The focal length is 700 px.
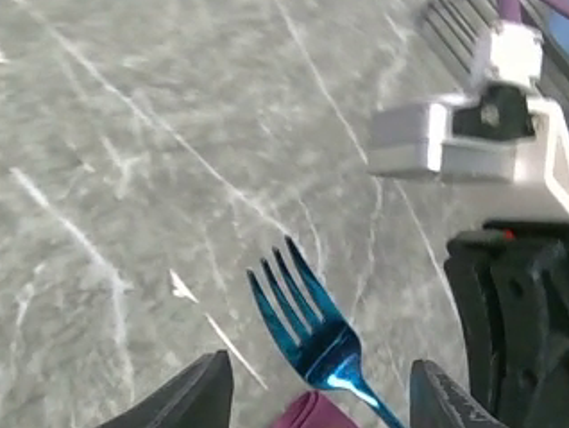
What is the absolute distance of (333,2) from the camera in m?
0.659

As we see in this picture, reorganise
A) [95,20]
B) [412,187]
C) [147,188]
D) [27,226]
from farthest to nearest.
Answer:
[412,187]
[95,20]
[147,188]
[27,226]

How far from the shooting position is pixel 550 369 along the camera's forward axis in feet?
0.757

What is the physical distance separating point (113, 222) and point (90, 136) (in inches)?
2.55

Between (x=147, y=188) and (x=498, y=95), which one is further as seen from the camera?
(x=147, y=188)

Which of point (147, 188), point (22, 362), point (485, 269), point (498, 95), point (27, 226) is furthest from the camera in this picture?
point (147, 188)

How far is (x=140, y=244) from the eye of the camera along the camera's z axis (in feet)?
1.513

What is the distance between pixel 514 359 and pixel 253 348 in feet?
0.795

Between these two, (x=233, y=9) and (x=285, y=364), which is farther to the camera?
(x=233, y=9)

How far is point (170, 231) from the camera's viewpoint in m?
0.475

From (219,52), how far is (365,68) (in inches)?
5.46

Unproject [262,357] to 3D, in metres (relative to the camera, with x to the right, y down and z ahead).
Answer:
(-0.014, 0.094, 0.456)

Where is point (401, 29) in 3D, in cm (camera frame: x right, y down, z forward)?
(11.3, -17.5, 68.3)

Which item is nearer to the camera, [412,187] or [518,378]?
[518,378]

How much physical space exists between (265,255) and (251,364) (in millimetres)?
82

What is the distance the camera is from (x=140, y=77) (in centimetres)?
52.6

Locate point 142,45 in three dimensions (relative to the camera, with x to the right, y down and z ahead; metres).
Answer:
(-0.103, -0.122, 0.542)

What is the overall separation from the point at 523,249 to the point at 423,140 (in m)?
0.051

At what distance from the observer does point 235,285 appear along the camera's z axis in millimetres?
474

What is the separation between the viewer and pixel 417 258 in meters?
0.552

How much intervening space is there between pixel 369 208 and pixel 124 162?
19.0 cm

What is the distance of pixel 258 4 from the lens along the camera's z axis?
616 millimetres

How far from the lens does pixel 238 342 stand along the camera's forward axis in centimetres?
45.4
